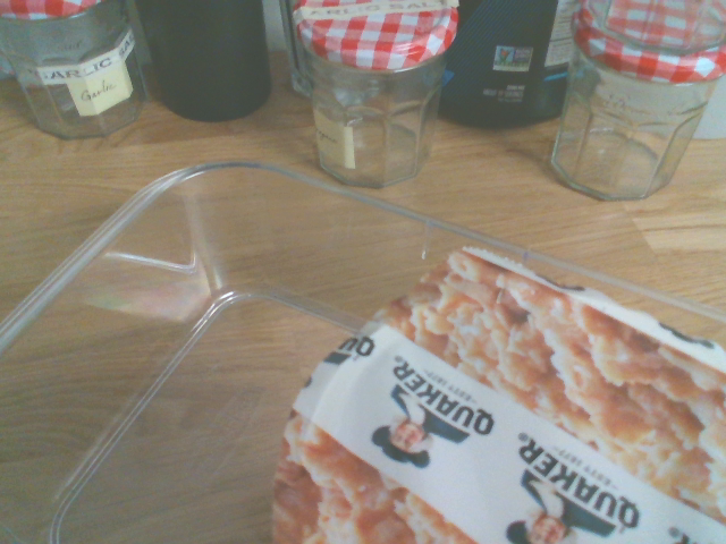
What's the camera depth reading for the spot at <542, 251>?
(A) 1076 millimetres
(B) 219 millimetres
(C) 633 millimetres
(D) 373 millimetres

D

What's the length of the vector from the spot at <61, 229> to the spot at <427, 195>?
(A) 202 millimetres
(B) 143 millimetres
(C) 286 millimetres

A

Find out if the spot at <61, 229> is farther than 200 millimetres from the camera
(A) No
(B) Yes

B

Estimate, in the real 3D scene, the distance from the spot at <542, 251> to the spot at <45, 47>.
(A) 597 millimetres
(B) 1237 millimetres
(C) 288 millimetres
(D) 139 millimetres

C

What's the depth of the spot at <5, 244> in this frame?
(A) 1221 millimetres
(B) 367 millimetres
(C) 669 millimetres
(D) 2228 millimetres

B

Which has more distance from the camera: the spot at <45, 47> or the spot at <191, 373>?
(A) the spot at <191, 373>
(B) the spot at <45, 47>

B

